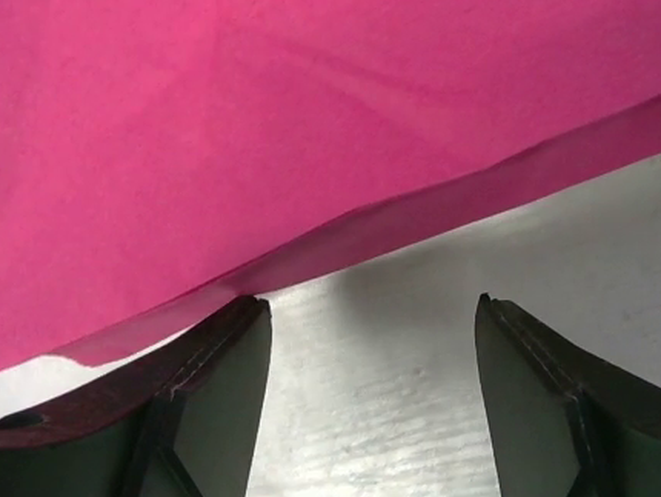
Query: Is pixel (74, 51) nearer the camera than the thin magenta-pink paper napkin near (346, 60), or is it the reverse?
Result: the thin magenta-pink paper napkin near (346, 60)
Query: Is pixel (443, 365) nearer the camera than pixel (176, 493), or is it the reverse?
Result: pixel (176, 493)
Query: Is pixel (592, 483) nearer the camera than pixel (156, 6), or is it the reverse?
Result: pixel (592, 483)
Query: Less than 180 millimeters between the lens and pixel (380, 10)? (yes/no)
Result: yes
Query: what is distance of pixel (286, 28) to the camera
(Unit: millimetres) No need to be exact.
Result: 121 millimeters
